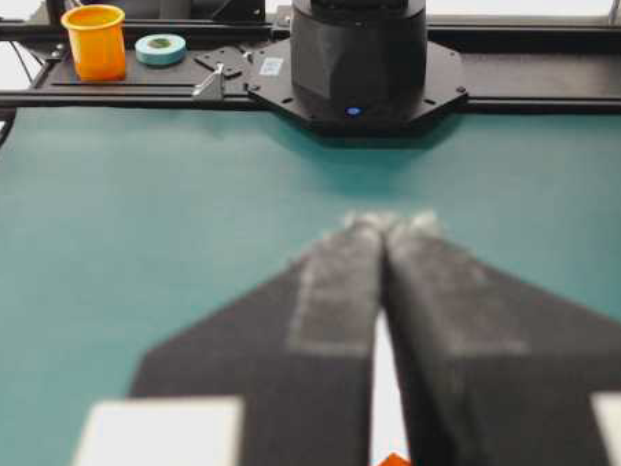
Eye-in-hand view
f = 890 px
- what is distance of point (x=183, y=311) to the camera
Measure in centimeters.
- 57.7 centimeters.
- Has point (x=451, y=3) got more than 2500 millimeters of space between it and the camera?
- No.
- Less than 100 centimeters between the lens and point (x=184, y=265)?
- Yes.
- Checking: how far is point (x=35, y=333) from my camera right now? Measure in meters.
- 0.560 meters.
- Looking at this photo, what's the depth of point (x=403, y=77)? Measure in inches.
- 29.5 inches.
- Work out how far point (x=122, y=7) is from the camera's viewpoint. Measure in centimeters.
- 158.0 centimeters.
